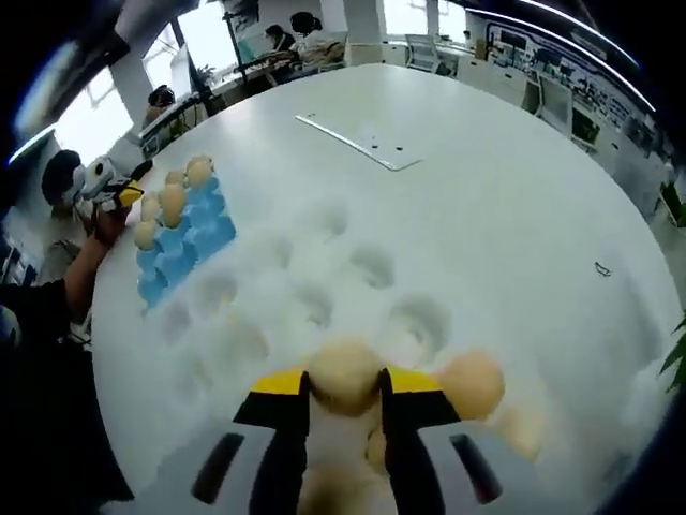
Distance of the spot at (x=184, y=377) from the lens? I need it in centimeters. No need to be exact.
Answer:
approximately 13 cm
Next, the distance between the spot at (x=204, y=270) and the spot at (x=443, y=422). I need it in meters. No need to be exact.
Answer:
approximately 0.20 m
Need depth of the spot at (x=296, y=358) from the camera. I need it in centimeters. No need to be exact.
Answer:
approximately 13 cm
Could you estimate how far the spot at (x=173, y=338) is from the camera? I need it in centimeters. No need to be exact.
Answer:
approximately 14 cm
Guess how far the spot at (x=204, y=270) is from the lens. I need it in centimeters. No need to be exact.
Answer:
approximately 17 cm
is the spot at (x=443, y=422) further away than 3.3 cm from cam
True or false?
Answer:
true
